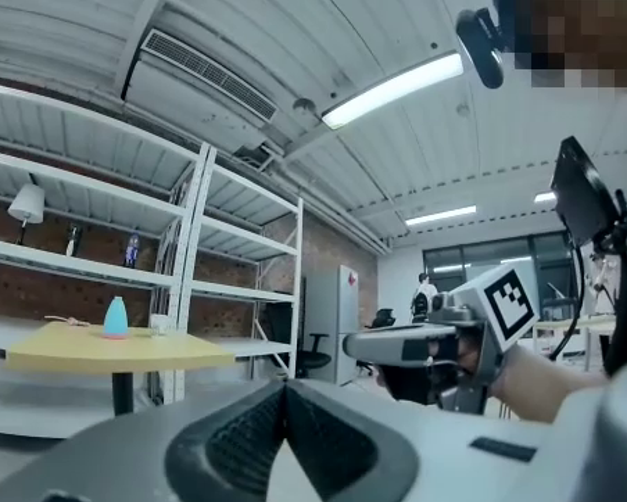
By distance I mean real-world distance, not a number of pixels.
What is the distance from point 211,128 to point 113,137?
39.94 inches

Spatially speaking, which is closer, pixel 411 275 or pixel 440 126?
pixel 440 126

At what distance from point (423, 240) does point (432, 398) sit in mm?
5439

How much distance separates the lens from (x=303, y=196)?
284.7 cm

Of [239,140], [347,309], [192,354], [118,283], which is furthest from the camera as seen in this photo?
[347,309]

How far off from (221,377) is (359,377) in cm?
196.6

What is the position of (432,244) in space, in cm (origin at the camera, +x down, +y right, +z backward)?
(-19.8, 288.1, -485.1)

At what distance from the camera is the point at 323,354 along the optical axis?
2151 mm

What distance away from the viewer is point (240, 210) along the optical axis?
6.504 feet

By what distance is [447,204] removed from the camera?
11.981 feet

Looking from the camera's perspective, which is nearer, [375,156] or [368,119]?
[368,119]

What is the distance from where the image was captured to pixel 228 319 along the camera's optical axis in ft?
6.17

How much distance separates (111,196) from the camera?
0.86 metres

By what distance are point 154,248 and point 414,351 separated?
6.266 feet

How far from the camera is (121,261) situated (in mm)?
1226

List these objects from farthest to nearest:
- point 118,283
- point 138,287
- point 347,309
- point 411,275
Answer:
point 411,275 → point 347,309 → point 138,287 → point 118,283

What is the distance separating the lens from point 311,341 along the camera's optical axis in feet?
8.35

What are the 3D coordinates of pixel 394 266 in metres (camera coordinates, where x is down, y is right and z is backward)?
(0.376, 2.060, -5.197)

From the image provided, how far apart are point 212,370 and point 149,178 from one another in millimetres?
1777

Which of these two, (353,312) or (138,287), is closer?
(138,287)

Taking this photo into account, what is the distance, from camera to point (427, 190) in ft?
10.62

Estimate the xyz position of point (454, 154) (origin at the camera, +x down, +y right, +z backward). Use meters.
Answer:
(-1.307, 1.876, -2.483)

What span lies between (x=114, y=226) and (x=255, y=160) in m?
1.66
